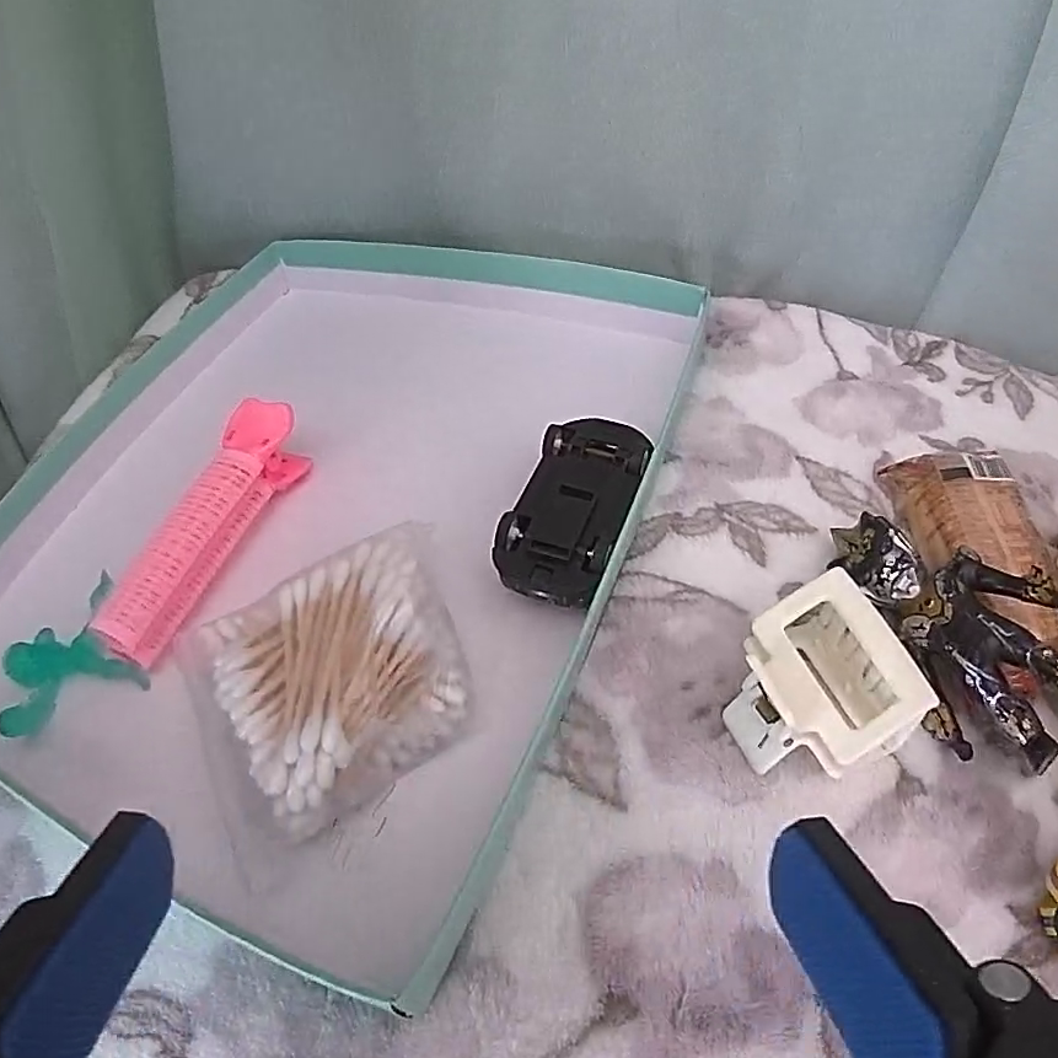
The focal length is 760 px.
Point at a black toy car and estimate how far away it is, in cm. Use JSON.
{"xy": [569, 511], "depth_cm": 22.3}
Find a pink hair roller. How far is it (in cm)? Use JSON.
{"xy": [194, 554], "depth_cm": 23.8}
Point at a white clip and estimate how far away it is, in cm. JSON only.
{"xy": [833, 683], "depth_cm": 18.7}
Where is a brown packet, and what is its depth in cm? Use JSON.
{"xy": [956, 499], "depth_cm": 21.8}
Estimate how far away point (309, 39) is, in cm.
26.3
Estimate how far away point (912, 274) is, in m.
0.284
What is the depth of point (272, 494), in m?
0.269
